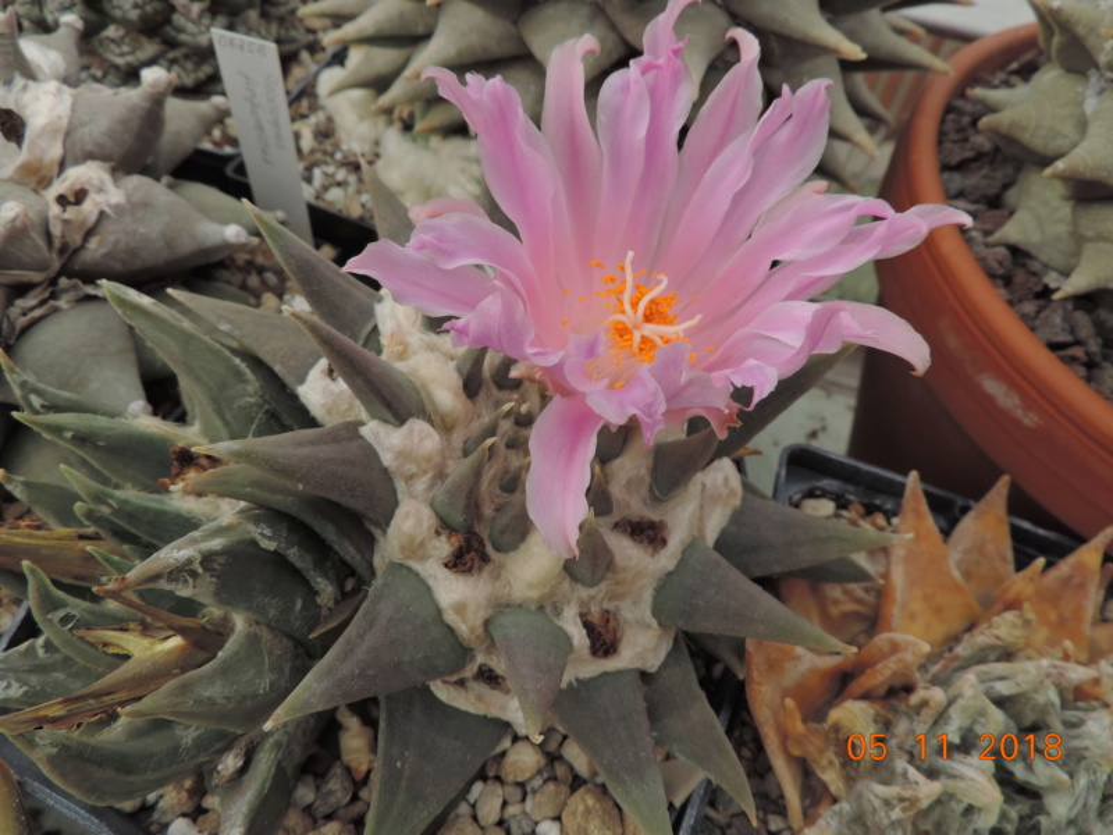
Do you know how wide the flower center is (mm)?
16

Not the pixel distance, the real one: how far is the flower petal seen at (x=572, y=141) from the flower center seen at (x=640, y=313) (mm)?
29

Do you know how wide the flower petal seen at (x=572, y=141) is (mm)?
7

